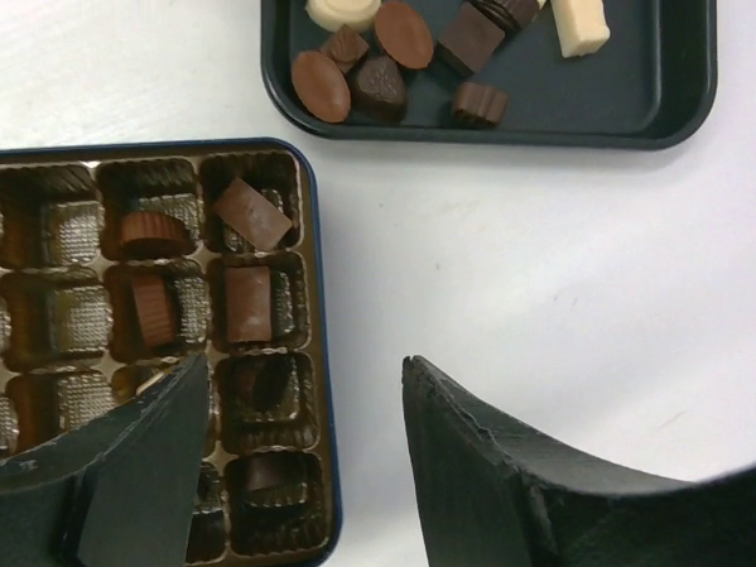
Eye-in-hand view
**Question:** If this image were displayed mirrored, would the part of the dark tray at (626,97) show up on the right or left half?
Options: left | right
**Answer:** left

**Question:** If you stood in front of the camera, facing it, which way, left or right, would you turn your head to look straight at the dark tray at (626,97)?
Options: right | left
**Answer:** left

